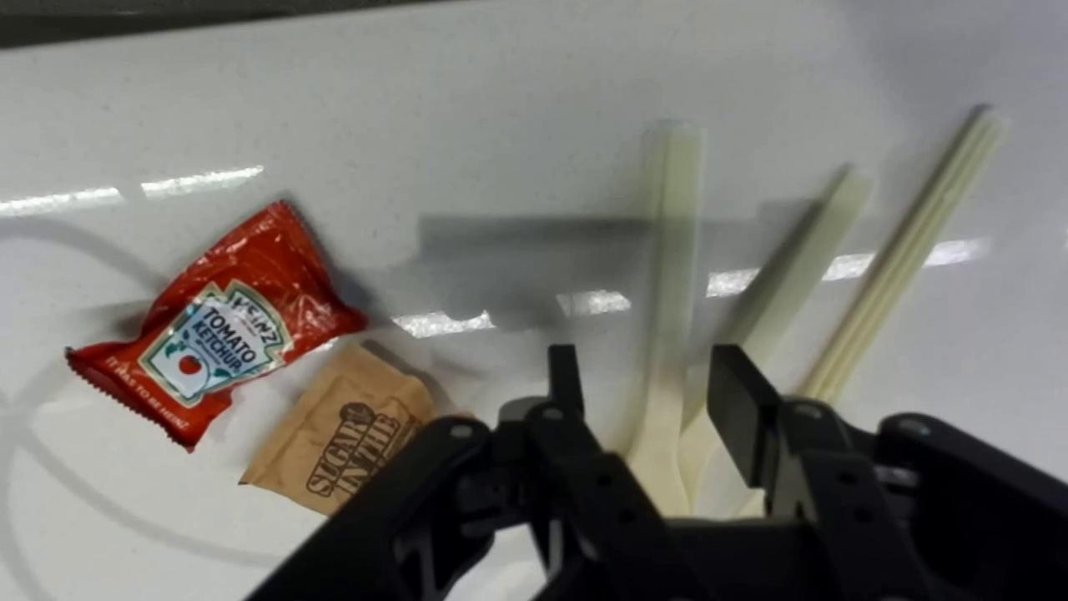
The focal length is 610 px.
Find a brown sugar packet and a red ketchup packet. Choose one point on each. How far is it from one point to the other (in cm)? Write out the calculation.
Brown sugar packet: at (361, 411), depth: about 17.0 cm
Red ketchup packet: at (250, 310), depth: about 15.6 cm
Gap in the image plane: about 3.7 cm
Depth gap = 17.0 - 15.6 = 1.4 cm
Total distance = sqrt(gap in the image plane^2 + depth gap^2) = sqrt(3.7^2 + 1.4^2) = 4.0 cm
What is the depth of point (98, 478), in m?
0.177
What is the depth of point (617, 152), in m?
0.156
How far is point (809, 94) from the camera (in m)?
0.155
